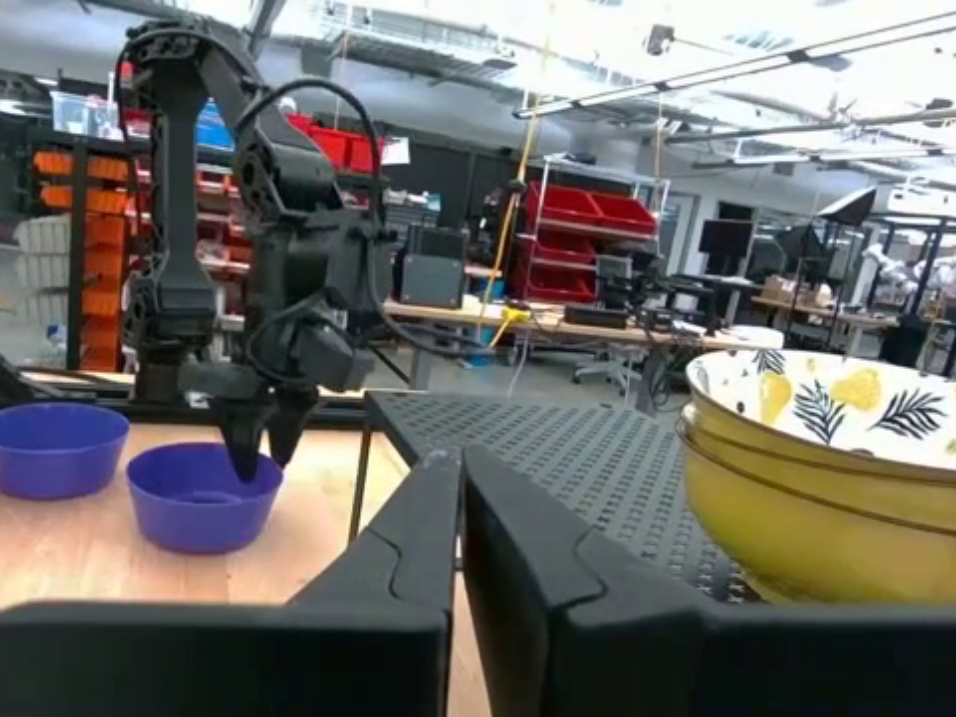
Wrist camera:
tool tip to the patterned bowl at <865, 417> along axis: 14.9 cm
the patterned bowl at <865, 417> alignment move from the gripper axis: right by 19.1 cm and down by 6.0 cm
